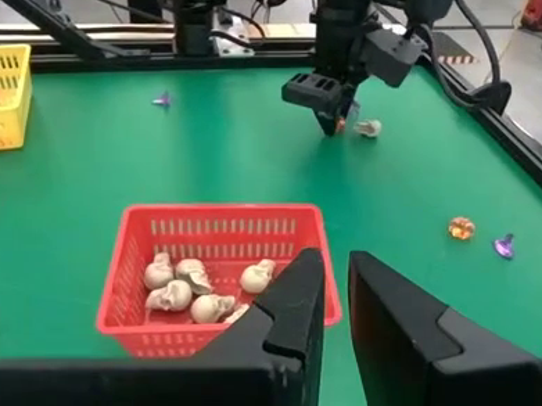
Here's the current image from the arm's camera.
(1) For the spot at pixel 516,86 and the spot at pixel 173,155, whose distance to the camera is larger?
A) the spot at pixel 516,86
B) the spot at pixel 173,155
Solution: A)
(2) How far is the spot at pixel 538,64 to the spot at pixel 340,33?
A) 162.8 cm
B) 303.9 cm
Solution: B)
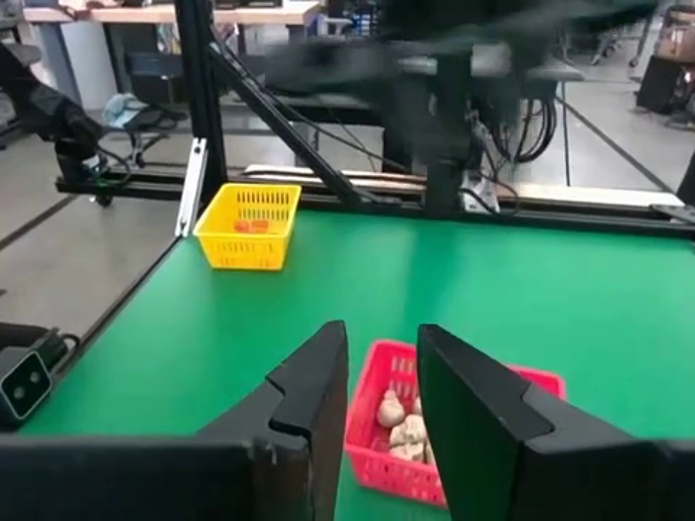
(3) For the spot at pixel 84,265 and the spot at pixel 303,226, whose distance to the camera is larger?
A) the spot at pixel 303,226
B) the spot at pixel 84,265
Solution: B)
(4) How far is the spot at pixel 303,226 to the spot at pixel 403,404?
A) 35.7 cm
B) 63.2 cm
Solution: A)
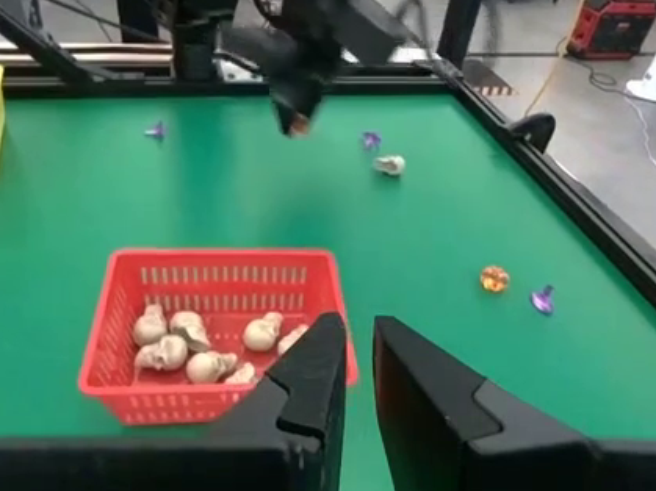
(5) For the spot at pixel 598,60 and the spot at pixel 188,338, whose distance to the camera is larger?
A) the spot at pixel 598,60
B) the spot at pixel 188,338
Solution: A)
(6) How far is the spot at pixel 644,33 to the spot at pixel 86,130?
A) 395.2 cm
B) 1465.1 cm
C) 760.9 cm
Solution: A)
